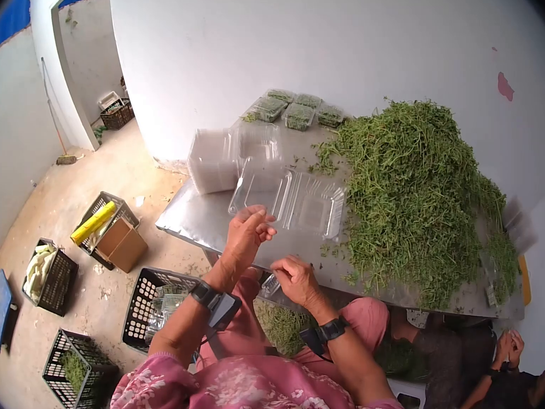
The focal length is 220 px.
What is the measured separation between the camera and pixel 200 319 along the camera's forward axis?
1.062ft

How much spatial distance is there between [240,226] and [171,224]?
0.25 m

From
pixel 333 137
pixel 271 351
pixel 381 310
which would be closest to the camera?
pixel 381 310

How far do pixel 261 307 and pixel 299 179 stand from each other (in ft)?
3.08

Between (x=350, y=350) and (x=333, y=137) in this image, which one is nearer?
(x=350, y=350)

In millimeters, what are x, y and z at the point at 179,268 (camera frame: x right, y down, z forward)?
(-604, 413, 1276)

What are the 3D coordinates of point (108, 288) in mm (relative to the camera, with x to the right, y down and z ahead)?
(-1148, 579, 1115)

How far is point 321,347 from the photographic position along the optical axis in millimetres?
365

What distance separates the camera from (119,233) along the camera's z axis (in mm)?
1107

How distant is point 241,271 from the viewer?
15.14 inches

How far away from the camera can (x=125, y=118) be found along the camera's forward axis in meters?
2.27

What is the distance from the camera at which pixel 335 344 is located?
0.35m

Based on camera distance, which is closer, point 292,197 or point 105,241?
point 292,197

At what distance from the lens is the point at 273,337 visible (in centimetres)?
102.4

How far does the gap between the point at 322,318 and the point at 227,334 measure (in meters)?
0.26

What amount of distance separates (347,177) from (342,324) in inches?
18.07

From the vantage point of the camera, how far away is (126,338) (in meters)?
0.75

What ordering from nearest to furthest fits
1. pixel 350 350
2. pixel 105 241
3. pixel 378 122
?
pixel 350 350, pixel 378 122, pixel 105 241

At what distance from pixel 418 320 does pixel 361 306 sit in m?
0.91

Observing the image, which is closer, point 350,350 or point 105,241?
point 350,350

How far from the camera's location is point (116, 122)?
2.12 metres

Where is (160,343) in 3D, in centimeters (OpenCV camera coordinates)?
(-18.2, 22.5, 26.5)

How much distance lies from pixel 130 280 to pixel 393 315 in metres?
1.63
